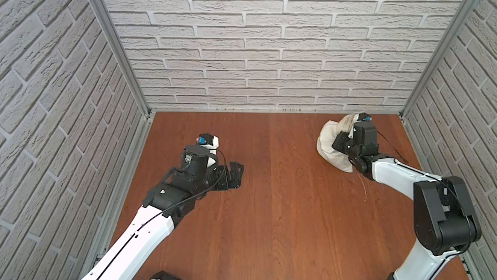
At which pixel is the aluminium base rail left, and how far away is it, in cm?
(117, 190), 103.7 cm
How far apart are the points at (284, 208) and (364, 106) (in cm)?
62.0
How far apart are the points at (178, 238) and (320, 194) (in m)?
0.504
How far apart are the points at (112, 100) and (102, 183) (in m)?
0.300
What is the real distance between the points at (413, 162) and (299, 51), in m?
0.622
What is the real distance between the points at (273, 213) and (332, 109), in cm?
59.3
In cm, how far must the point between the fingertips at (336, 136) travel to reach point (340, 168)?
12.5
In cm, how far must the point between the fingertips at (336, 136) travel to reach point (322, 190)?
19.9
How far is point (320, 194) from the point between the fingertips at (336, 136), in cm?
21.5
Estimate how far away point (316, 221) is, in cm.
91.0
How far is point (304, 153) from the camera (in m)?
1.087
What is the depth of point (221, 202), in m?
0.949
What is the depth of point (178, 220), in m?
0.542
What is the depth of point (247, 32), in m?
0.977
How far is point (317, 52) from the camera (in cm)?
103.6
